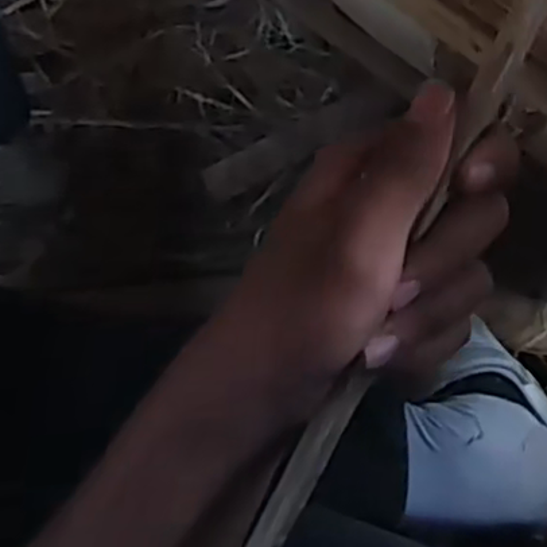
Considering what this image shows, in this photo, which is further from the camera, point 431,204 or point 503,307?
point 503,307

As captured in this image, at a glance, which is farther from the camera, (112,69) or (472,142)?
(112,69)

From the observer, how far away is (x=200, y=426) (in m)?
0.331

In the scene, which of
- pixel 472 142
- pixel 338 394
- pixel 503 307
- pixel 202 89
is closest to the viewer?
pixel 472 142

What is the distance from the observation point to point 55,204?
2.568ft

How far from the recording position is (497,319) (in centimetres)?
64.6

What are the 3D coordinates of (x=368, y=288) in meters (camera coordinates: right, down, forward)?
(0.031, 0.005, 0.273)

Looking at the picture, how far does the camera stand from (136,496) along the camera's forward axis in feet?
1.169

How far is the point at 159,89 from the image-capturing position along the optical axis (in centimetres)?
73.6

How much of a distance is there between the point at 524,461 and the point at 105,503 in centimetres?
30.6

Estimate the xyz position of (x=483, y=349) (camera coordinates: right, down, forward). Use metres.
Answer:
(0.148, 0.054, 0.593)

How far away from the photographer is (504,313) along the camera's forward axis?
0.647m

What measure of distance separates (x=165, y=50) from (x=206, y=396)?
465 mm

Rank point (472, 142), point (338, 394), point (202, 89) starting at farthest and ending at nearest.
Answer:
point (202, 89) > point (338, 394) > point (472, 142)

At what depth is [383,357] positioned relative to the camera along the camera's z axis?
0.290 meters

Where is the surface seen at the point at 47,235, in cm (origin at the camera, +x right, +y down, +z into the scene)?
(-18.9, -3.5, 78.4)

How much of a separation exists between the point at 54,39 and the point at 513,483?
20.80 inches

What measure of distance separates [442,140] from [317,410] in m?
0.108

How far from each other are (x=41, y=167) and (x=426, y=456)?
16.79 inches

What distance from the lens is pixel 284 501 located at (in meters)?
0.328

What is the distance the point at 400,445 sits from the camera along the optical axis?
0.555m

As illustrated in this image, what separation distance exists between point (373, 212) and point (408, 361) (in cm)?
5.9
